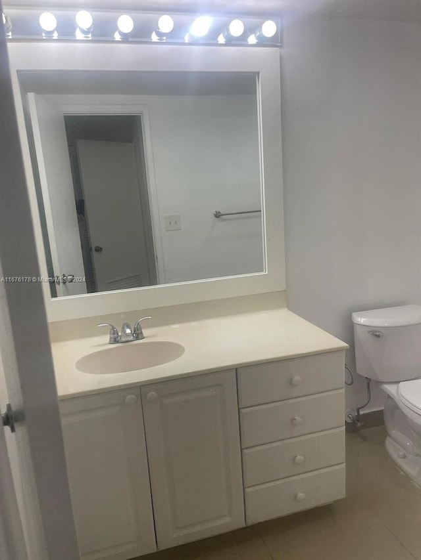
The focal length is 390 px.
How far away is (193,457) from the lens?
136cm

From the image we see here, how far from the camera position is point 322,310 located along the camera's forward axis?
6.49 ft

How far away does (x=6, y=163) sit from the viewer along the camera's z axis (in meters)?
0.52

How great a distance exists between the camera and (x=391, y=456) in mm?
1936

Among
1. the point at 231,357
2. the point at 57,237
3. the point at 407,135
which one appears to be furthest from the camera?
the point at 407,135

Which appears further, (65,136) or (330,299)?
(330,299)

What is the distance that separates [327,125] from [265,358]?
1.15 meters

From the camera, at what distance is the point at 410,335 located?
186cm

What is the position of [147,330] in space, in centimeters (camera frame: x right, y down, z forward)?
(-28, 22, 171)

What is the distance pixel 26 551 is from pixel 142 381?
652 mm

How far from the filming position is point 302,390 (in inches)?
56.3

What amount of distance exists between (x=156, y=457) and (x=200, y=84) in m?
1.49

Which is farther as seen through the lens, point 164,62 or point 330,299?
point 330,299

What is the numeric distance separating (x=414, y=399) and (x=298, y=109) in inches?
53.9

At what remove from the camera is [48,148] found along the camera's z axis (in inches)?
61.6

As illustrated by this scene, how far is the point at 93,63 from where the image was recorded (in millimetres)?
1507

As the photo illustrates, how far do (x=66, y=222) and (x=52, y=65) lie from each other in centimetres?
59

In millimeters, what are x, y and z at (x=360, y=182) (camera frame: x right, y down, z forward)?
(729, -474, 1906)

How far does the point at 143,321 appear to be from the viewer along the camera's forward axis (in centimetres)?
172

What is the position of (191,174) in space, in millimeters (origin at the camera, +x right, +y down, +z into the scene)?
(-87, -469, 1746)

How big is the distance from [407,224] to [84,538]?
1969mm

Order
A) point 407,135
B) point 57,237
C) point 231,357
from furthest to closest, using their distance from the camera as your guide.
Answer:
point 407,135, point 57,237, point 231,357

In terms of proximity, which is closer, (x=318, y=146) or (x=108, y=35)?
(x=108, y=35)
